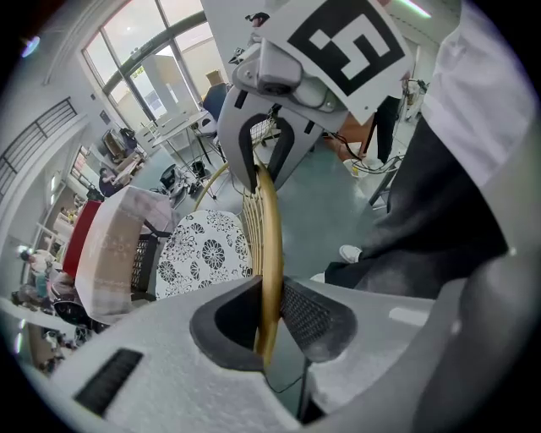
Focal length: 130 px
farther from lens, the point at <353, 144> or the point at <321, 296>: point at <353, 144>
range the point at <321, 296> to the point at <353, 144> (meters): 1.82
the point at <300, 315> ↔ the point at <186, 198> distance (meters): 1.59
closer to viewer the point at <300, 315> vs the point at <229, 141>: point at <300, 315>
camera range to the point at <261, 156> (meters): 1.38
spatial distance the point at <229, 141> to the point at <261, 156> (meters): 1.40
